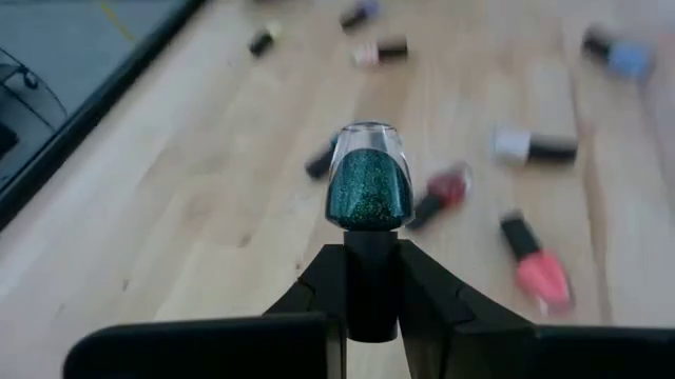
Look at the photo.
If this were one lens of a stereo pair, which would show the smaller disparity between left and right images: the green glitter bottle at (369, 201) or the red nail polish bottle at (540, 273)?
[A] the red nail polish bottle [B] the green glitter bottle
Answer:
[A]
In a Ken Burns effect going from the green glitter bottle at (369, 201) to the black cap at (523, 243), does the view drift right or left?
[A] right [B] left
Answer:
[A]
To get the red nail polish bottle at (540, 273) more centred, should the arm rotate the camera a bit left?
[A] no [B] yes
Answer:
[A]
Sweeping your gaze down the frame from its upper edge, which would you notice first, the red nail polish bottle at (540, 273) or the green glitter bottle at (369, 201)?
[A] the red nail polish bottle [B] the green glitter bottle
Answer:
[B]
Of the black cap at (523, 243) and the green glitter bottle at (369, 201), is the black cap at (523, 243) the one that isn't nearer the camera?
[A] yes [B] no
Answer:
[A]
